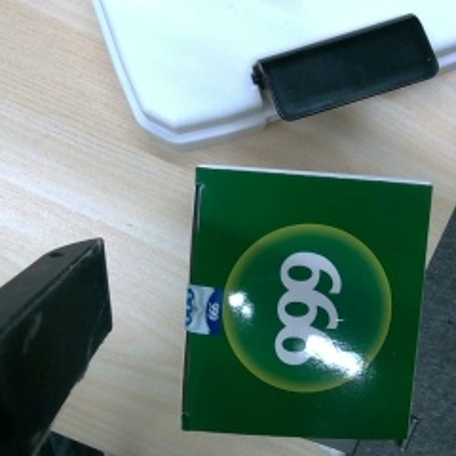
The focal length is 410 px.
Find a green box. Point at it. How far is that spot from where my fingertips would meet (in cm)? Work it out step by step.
Where the fingertips would meet: pixel (290, 251), depth ≈ 11.2 cm
Green box: pixel (310, 240), depth ≈ 12.9 cm
Forward = object depth − fingertip depth = 12.9 − 11.2 = 1.7 cm
Right of the fingertips ≈ 0.8 cm
Down from the fingertips ≈ -0.3 cm
Distance = √(forward² + right² + down²) = √(1.7² + 0.8² + (-0.3)²) = 1.9 cm
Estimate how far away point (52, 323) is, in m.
0.070
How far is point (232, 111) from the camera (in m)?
0.175
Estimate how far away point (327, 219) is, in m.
0.129
